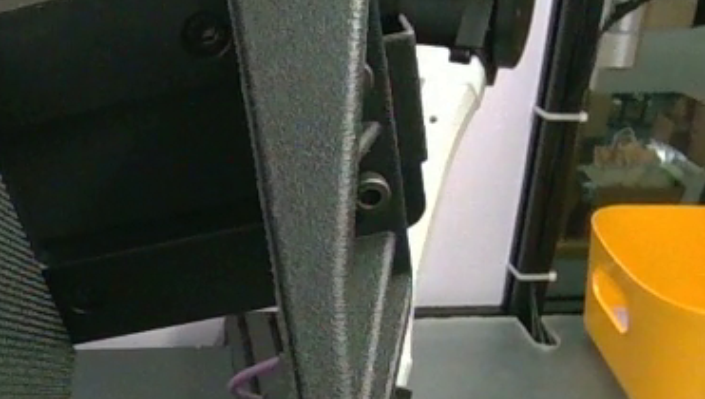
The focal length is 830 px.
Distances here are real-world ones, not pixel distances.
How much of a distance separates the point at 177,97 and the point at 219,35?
13 mm

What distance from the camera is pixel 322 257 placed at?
102mm

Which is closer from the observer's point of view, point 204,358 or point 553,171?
point 204,358

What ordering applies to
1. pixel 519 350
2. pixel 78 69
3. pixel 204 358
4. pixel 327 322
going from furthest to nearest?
1. pixel 519 350
2. pixel 204 358
3. pixel 78 69
4. pixel 327 322

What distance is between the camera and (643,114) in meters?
3.536

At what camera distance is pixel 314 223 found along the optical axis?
0.337 feet

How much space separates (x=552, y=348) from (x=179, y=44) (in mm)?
738

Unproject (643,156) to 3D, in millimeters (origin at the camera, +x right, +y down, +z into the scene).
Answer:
(1093, -163, 3448)

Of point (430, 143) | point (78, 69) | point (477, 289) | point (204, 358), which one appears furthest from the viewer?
point (477, 289)

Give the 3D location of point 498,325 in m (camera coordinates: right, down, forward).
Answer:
(0.137, 0.124, 0.844)

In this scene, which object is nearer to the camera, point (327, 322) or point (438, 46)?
point (327, 322)

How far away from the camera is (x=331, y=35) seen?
108 millimetres

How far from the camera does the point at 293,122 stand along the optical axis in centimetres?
10.6

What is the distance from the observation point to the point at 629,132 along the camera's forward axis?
3.555m

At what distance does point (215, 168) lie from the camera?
137 millimetres

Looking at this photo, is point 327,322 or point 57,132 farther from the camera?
point 57,132

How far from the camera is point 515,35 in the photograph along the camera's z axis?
1.607 ft

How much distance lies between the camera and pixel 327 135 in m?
0.105

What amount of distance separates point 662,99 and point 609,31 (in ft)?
9.445

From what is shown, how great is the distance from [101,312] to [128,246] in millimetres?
14

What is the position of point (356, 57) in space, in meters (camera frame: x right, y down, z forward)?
(0.000, -0.018, 0.108)

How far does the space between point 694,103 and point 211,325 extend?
294.7cm

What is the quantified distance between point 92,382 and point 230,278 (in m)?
0.597
